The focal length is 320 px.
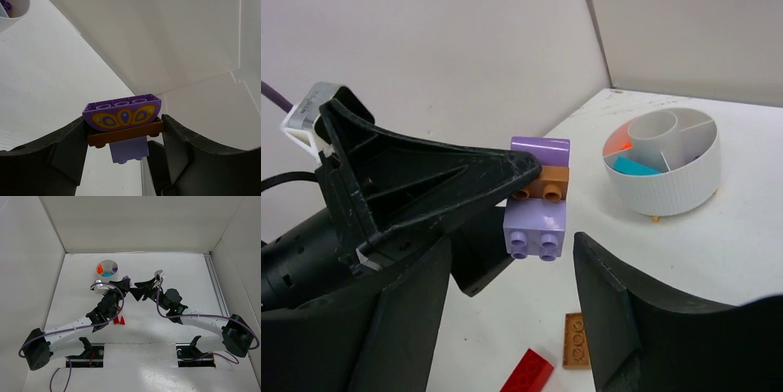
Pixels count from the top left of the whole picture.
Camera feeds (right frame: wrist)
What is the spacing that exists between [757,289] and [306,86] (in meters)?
0.688

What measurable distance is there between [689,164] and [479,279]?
0.290m

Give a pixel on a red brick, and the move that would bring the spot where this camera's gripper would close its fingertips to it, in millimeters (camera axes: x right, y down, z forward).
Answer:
[526,375], offset (8, 179, 208)

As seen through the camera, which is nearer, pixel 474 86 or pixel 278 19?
pixel 278 19

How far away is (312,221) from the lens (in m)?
0.175

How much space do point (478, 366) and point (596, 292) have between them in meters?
0.374

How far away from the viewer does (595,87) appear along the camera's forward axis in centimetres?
82.3

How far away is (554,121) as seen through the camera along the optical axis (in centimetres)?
79.7

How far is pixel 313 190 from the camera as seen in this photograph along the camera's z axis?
0.583 meters

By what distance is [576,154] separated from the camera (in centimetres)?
66.2

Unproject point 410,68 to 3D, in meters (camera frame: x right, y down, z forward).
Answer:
(-0.208, -0.240, 0.590)

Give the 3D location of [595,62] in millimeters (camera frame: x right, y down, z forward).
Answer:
(176, -337, 791)

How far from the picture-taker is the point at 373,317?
7.3cm

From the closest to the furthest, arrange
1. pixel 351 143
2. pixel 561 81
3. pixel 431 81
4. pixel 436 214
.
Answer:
pixel 436 214 < pixel 351 143 < pixel 431 81 < pixel 561 81

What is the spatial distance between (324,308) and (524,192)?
0.110m

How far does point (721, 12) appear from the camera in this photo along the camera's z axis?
19.88 inches

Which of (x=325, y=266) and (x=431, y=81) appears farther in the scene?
(x=431, y=81)

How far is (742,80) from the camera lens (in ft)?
1.830

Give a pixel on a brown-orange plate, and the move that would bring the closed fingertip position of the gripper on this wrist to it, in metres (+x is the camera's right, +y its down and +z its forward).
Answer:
(576,339), offset (0.066, 0.145, 0.224)
